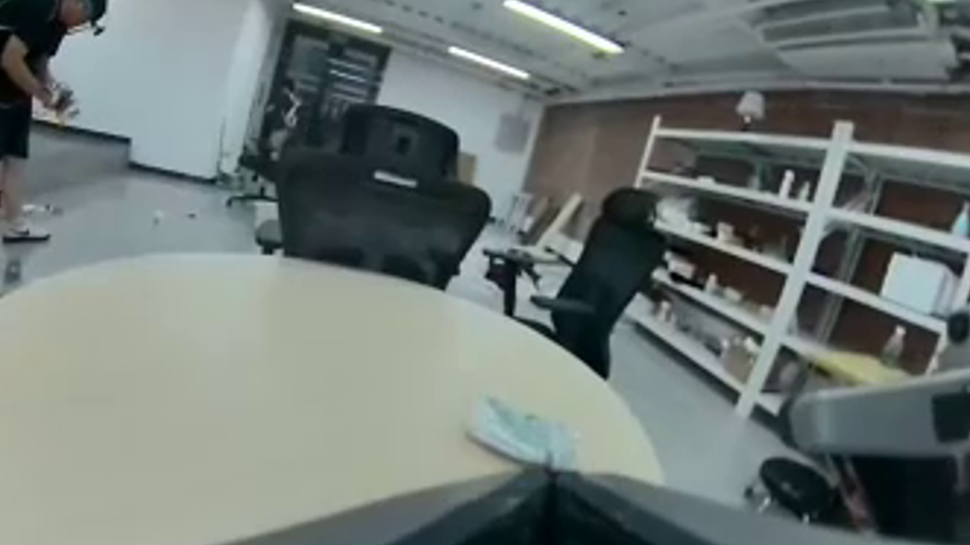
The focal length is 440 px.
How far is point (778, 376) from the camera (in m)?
2.818
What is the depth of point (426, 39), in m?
4.876
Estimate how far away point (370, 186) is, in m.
0.923
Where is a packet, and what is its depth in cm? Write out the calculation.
Location: (523, 435)
Opposite edges: (473, 416), (576, 459)
Span in the image = sqrt((576 - 473)**2 + (459 - 416)**2) = 112 px
Actual span ~ 12.9 cm
Distance from the camera = focal length * actual span / span in the image = 440 * 12.9 / 112 = 50.7 cm
